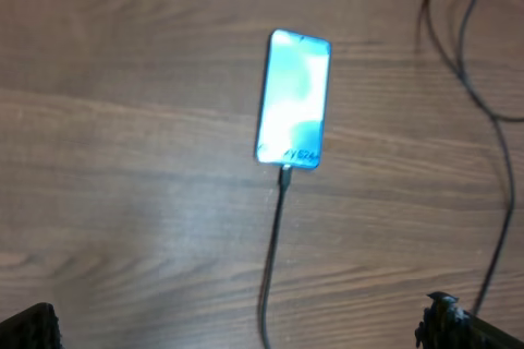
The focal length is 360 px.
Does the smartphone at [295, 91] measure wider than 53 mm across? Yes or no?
Yes

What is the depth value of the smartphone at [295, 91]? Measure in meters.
0.408

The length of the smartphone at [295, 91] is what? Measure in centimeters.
15.7

